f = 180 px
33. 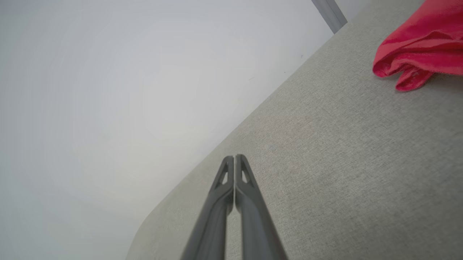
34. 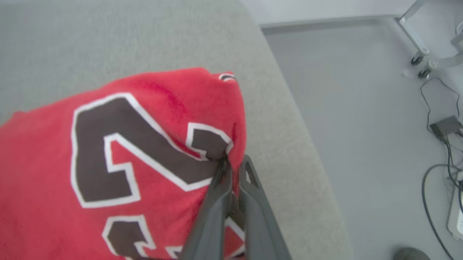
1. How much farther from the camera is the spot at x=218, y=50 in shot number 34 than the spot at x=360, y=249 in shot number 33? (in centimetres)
7.5
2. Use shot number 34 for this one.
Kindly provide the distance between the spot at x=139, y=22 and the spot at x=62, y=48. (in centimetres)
9.2
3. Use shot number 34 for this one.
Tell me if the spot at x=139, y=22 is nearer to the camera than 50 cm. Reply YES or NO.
YES
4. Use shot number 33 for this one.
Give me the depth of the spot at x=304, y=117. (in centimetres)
27.0
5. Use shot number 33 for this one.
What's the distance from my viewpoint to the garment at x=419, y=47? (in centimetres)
14.2
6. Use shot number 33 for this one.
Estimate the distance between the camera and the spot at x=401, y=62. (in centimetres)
16.0
